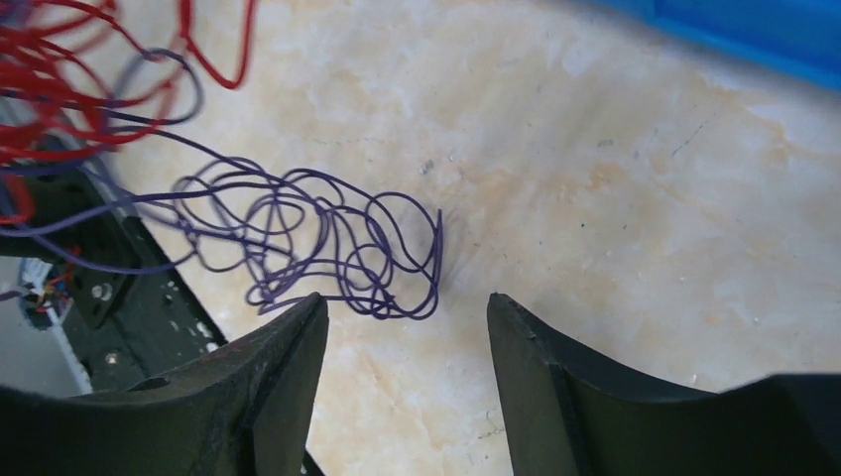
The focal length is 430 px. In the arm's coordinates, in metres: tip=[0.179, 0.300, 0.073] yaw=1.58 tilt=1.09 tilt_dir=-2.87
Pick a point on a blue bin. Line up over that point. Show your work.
Blue bin: at (780, 34)
Where the gripper would land: (470, 302)
Gap right in the picture ≈ 0.118 m
Gap up in the picture ≈ 0.080 m
Picture right, in the arm's axes = (cos(yaw), sin(yaw)) = (cos(1.58), sin(1.58)) = (-0.009, 1.000)
Picture up, in the arm's axes = (-sin(yaw), cos(yaw)) = (-1.000, -0.009)
Move = gap right · picture right + gap up · picture up = 0.118 · (-0.009, 1.000) + 0.080 · (-1.000, -0.009) = (-0.081, 0.117) m
Target = tip + move = (0.179, 0.300) + (-0.081, 0.117) = (0.098, 0.417) m
Length of the move = √((-0.081)² + 0.117²) = 0.142 m
Lined up already (within 0.02 m)? 0.142 ≥ 0.02, so no
